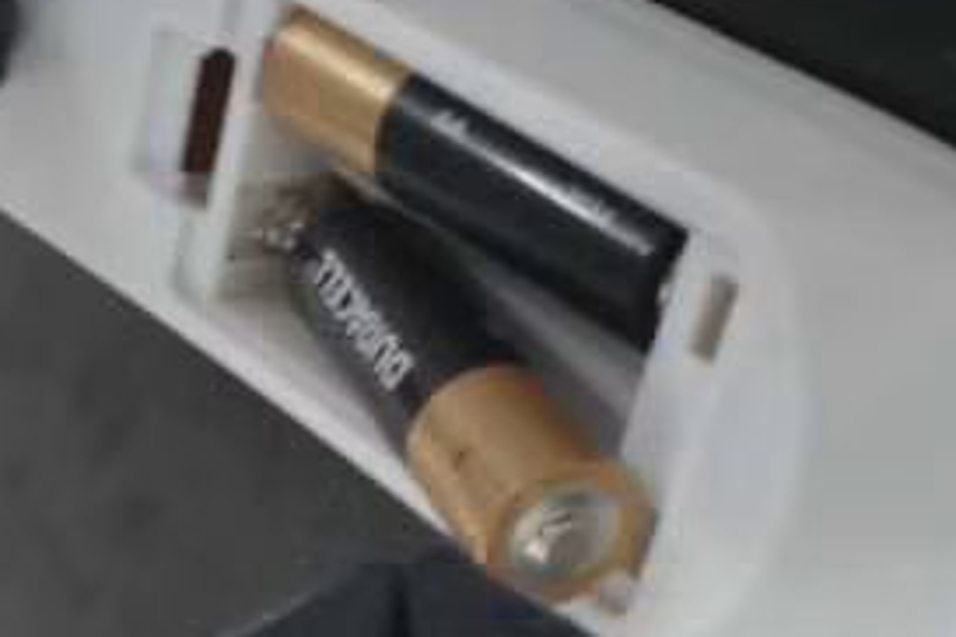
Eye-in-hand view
Q: What's the camera depth reading for the battery at (551, 512)? A rough figure will do.
A: Roughly 17 centimeters.
